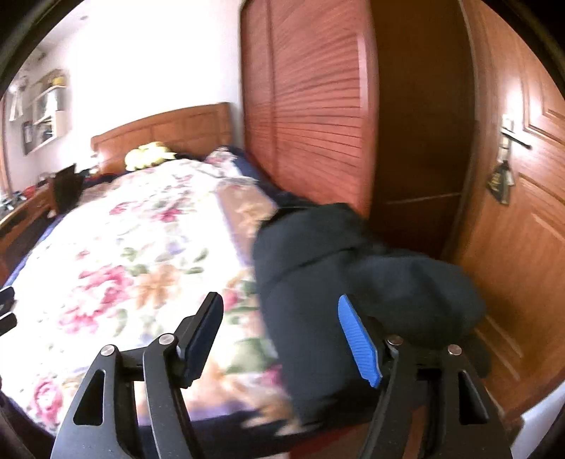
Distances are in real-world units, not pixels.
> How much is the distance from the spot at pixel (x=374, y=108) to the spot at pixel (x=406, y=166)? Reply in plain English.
That's roughly 19 centimeters.
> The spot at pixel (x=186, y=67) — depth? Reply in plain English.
Looks like 157 centimeters.
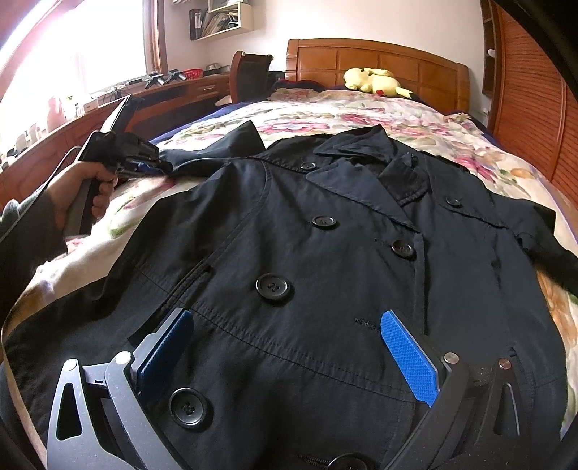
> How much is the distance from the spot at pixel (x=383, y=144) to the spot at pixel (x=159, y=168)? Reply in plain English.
That's roughly 41 centimeters.
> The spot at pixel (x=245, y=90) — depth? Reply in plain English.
Looks like 106 centimeters.
